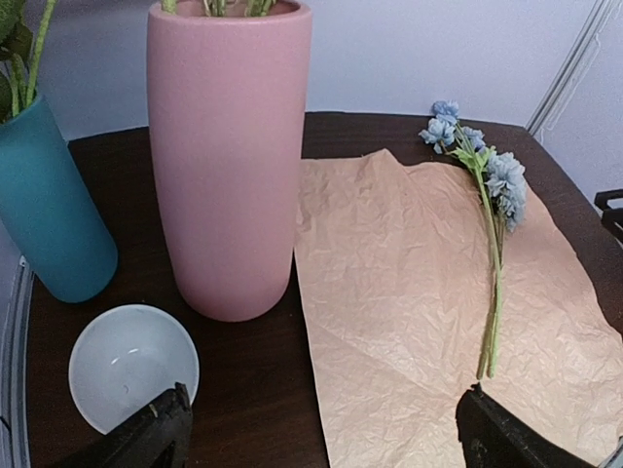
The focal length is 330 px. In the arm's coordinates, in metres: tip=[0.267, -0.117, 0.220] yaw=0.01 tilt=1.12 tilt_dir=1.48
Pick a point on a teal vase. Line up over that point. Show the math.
Teal vase: pixel (51, 218)
Spot straight below the gripper: (278, 445)
Error right in the image: about -0.211 m
Error up in the image: about 0.125 m
Image right, in the arm's axes = (cos(yaw), sin(yaw)) = (cos(0.01), sin(0.01)) = (1.000, 0.010)
Image up, in the arm's axes = (-sin(yaw), cos(yaw)) = (-0.010, 1.000)
Move = error right * image right + error up * image up = -0.211 * (1.000, 0.010) + 0.125 * (-0.010, 1.000) = (-0.212, 0.123) m
Target = tip + move = (0.267, -0.117) + (-0.212, 0.123) = (0.055, 0.006) m
Distance to move = sqrt((-0.212)^2 + 0.123^2) = 0.245 m
Lined up before the move (within 0.02 m)? 0.245 >= 0.02, so no
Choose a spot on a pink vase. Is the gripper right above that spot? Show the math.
Pink vase: pixel (228, 77)
Spot straight below the gripper: (278, 445)
Error right in the image: about -0.052 m
Error up in the image: about 0.123 m
Image right, in the arm's axes = (cos(yaw), sin(yaw)) = (cos(0.01), sin(0.01)) = (1.000, 0.010)
Image up, in the arm's axes = (-sin(yaw), cos(yaw)) = (-0.010, 1.000)
Move = error right * image right + error up * image up = -0.052 * (1.000, 0.010) + 0.123 * (-0.010, 1.000) = (-0.053, 0.122) m
Target = tip + move = (0.267, -0.117) + (-0.053, 0.122) = (0.214, 0.005) m
Distance to move = sqrt((-0.053)^2 + 0.122^2) = 0.133 m
Lined up (within 0.02 m)? 0.133 >= 0.02, so no
